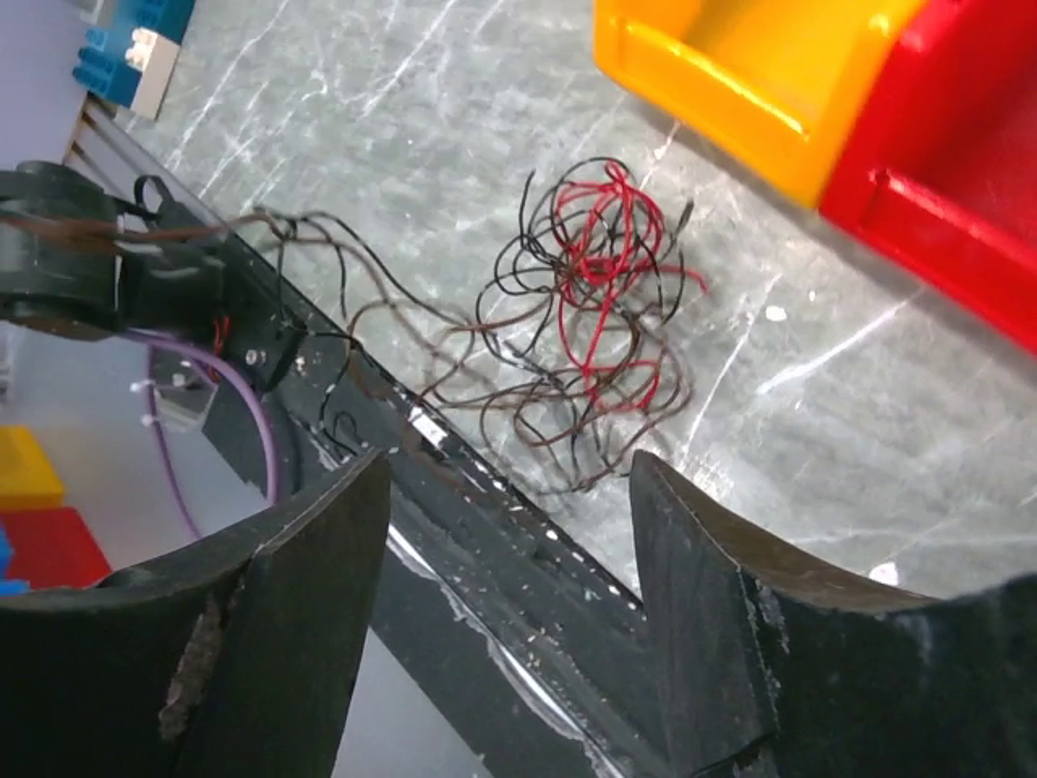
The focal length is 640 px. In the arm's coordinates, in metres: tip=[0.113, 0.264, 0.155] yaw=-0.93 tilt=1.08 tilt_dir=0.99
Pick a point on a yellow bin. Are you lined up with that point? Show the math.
Yellow bin: pixel (822, 47)
Going straight down, the gripper lands at: (705, 460)
Error right in the image: about 0.055 m
Error up in the image: about 0.165 m
Image right, in the arm's axes = (cos(yaw), sin(yaw)) = (cos(-0.93), sin(-0.93)) = (0.598, -0.802)
Image up, in the arm's axes = (-sin(yaw), cos(yaw)) = (0.802, 0.598)
Move = error right * image right + error up * image up = 0.055 * (0.598, -0.802) + 0.165 * (0.802, 0.598) = (0.165, 0.055) m
Target = tip + move = (0.113, 0.264) + (0.165, 0.055) = (0.278, 0.319) m
Length of the move = sqrt(0.165^2 + 0.055^2) = 0.174 m
Lined up (within 0.02 m)? 0.174 >= 0.02, so no
